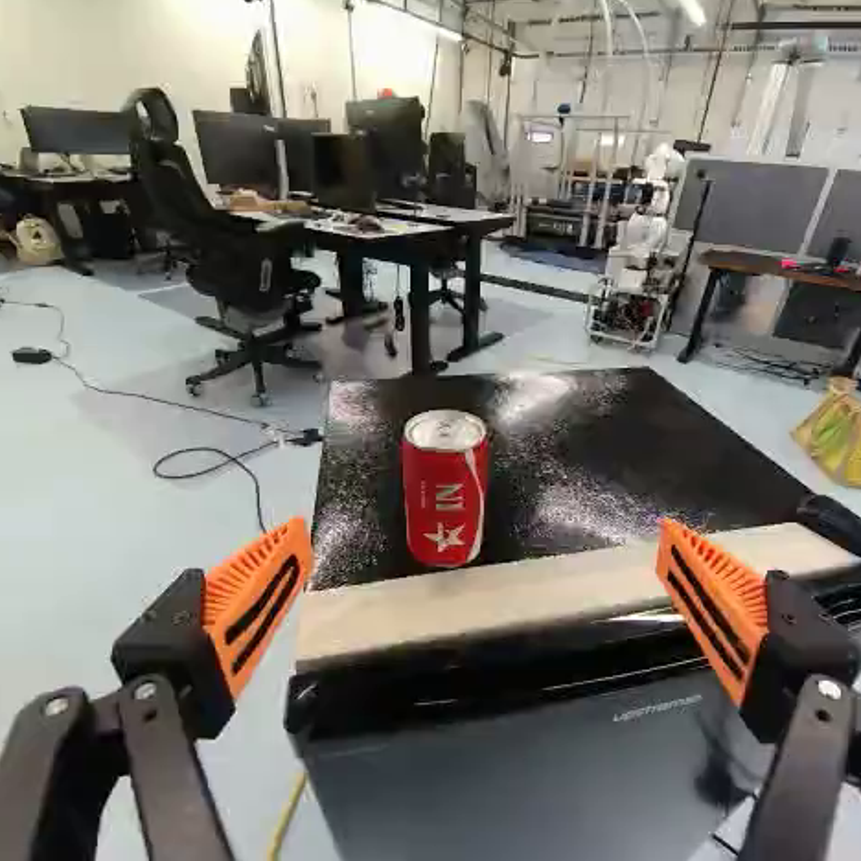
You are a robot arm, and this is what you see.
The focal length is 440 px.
**Tell me the actual length of the red can. Answer in centimeters.**
about 12 centimetres

**How wide does the red can measure in centimeters?**
about 6 centimetres

**Determine whether the red can or the brown table is closer to the camera.**
the red can

**How far would I have to move to get from the fridge to the red can in a straight line in centimeters?**
about 30 centimetres

